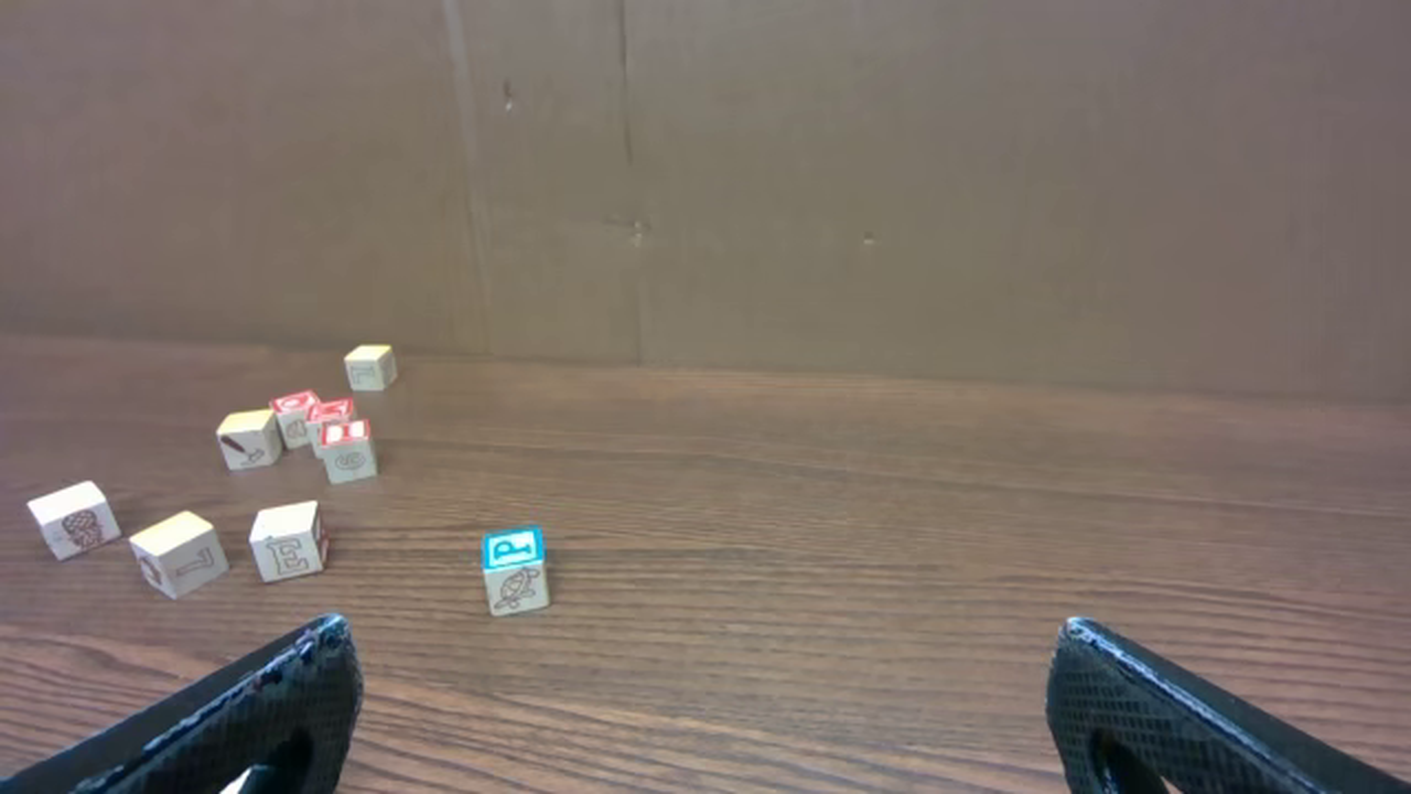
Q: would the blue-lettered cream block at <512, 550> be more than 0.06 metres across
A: no
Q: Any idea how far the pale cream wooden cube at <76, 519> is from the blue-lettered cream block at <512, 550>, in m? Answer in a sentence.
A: The blue-lettered cream block at <512, 550> lies at a distance from the pale cream wooden cube at <76, 519> of about 0.270 metres.
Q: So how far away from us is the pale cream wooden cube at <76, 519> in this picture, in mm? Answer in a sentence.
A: Along the camera's viewing axis, the pale cream wooden cube at <76, 519> is 411 millimetres out.
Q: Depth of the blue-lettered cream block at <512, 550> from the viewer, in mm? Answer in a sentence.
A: The distance between the lens and the blue-lettered cream block at <512, 550> is 366 millimetres.
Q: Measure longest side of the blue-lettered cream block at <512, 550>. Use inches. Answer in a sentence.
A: The actual length of the blue-lettered cream block at <512, 550> is close to 1.6 inches.
